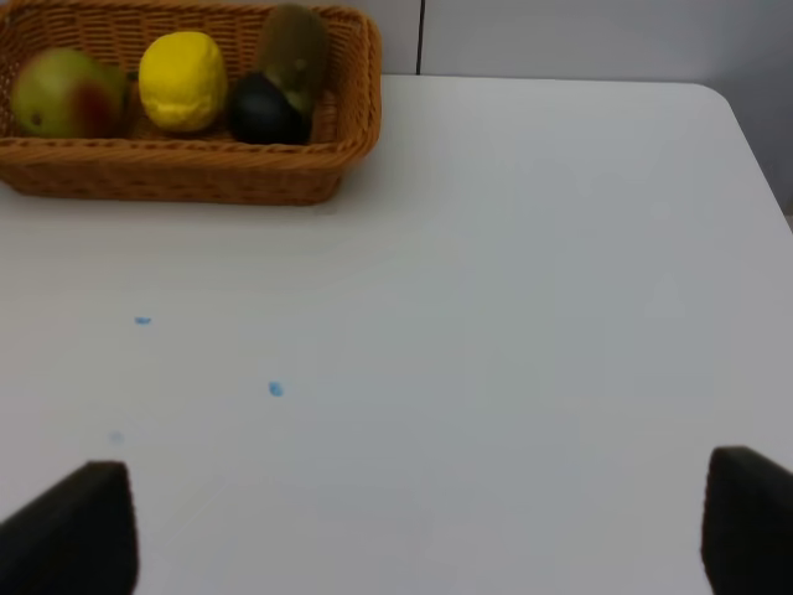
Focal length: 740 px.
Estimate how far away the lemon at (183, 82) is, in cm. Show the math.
Real size ≈ 7.1 cm
Opposite edges: (183, 32), (183, 132)
Apparent size = 132 − 32 = 100 px
Depth = focal length × real size / apparent size = 740 × 7.1 / 100 = 52.5 cm
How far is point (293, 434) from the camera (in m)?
0.42
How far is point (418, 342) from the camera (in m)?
0.47
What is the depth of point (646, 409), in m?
0.44
